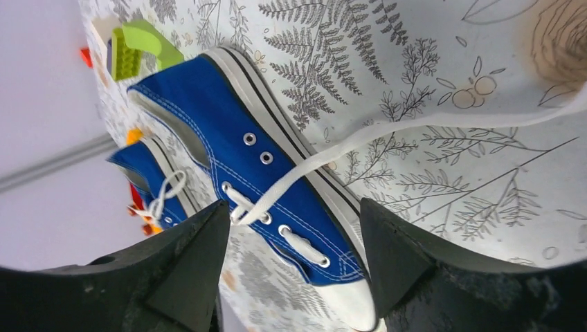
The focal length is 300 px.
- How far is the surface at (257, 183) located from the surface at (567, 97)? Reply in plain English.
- The segment joining the surface at (257, 183) and the surface at (567, 97) has a length of 162 mm.
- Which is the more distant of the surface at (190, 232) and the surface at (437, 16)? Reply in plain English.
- Of the surface at (190, 232) and the surface at (437, 16), the more distant from the viewpoint is the surface at (437, 16).
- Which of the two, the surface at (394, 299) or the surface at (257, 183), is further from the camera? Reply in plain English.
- Of the surface at (394, 299) and the surface at (257, 183), the more remote from the camera is the surface at (257, 183).
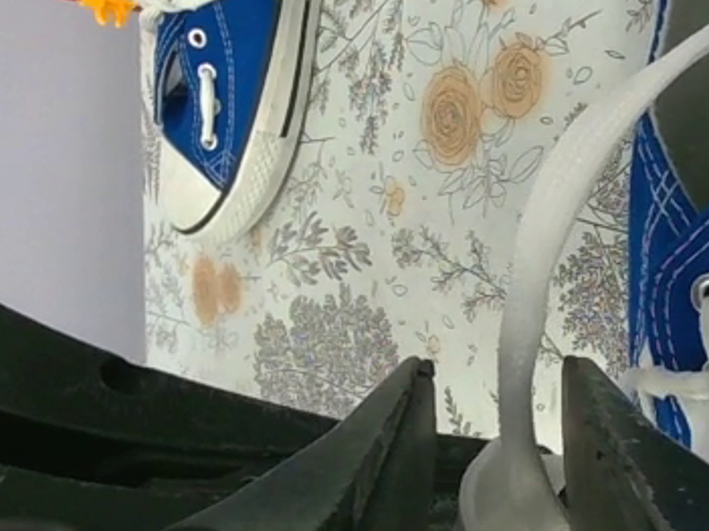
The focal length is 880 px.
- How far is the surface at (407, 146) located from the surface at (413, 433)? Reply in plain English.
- The segment joining the surface at (407, 146) and the surface at (413, 433) has a length of 267 mm.
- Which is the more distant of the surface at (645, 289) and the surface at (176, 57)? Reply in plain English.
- Of the surface at (645, 289) and the surface at (176, 57), the more distant from the viewpoint is the surface at (176, 57).
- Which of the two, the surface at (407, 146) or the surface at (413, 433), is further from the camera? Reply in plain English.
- Of the surface at (407, 146) and the surface at (413, 433), the more remote from the camera is the surface at (407, 146).
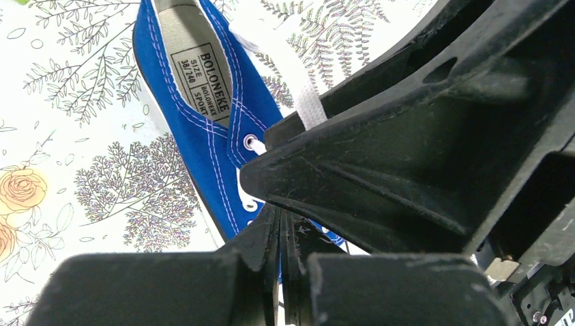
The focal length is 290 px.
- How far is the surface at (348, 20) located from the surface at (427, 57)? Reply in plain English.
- The segment joining the surface at (348, 20) and the surface at (427, 57) has a length of 159 mm.
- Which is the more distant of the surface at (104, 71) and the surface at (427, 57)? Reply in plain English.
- Of the surface at (104, 71) and the surface at (427, 57), the more distant from the viewpoint is the surface at (104, 71).
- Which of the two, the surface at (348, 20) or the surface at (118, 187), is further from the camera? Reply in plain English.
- Of the surface at (348, 20) and the surface at (118, 187), the more remote from the camera is the surface at (348, 20).
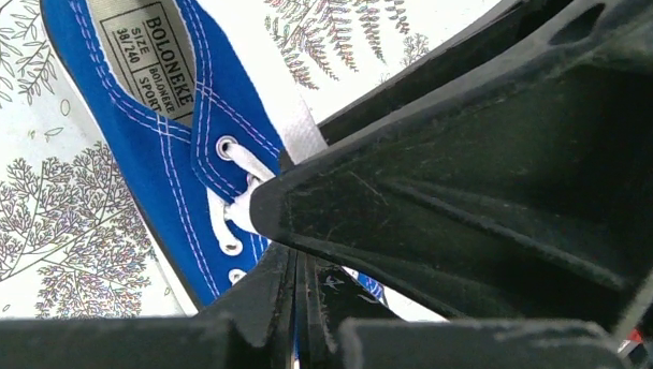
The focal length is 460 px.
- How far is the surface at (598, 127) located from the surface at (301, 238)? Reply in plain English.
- The segment joining the surface at (598, 127) and the surface at (301, 238) has a length of 64 mm.
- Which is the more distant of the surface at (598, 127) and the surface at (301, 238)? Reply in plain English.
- Of the surface at (598, 127) and the surface at (301, 238), the more distant from the viewpoint is the surface at (301, 238).
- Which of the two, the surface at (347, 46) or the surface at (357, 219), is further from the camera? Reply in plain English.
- Of the surface at (347, 46) and the surface at (357, 219), the more remote from the camera is the surface at (347, 46).
